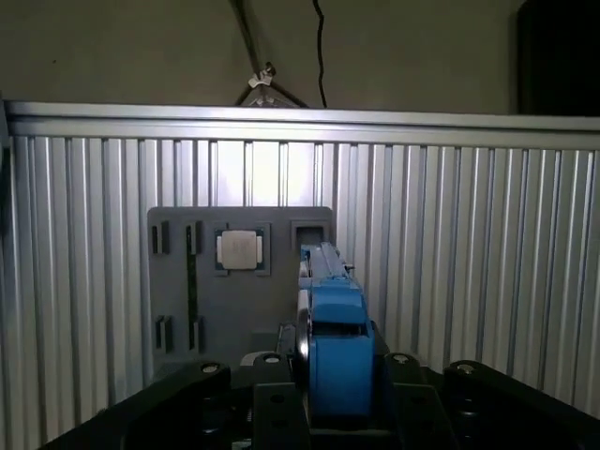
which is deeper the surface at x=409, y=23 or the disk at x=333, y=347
the surface at x=409, y=23
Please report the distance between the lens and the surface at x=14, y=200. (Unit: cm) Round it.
41 cm
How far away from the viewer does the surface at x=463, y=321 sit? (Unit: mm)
439 mm
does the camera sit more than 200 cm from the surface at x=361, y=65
no
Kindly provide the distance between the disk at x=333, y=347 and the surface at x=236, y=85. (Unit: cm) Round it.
115 cm
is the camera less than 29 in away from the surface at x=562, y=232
yes
